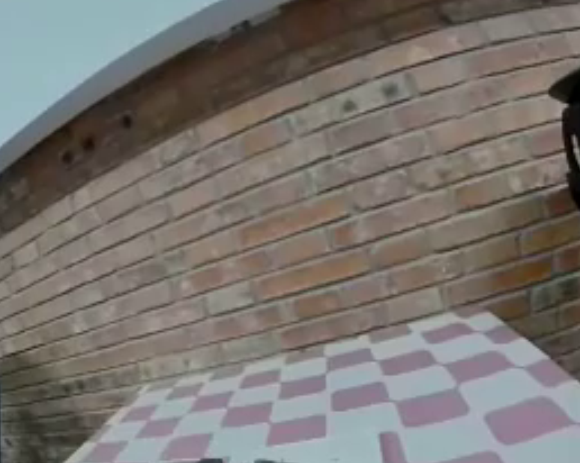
Give me the depth of point x=239, y=437. [m]
=> 0.435 m
How far away does point x=493, y=430 sit from the point where this was shot (m)?
=> 0.308 m
Is point x=495, y=70 located more distant from the camera compared to point x=21, y=455?
=> Nope
Estimate the distance from the camera to point x=61, y=421. [m]
=> 0.809 m
Give me the range from the camera to point x=318, y=106. [m]
=> 0.675 m
At what distance from the camera does point x=538, y=234 appear (m)?
=> 0.636 m
Tell me how far it is between point x=239, y=437 and point x=495, y=70. [m]
=> 0.811 m
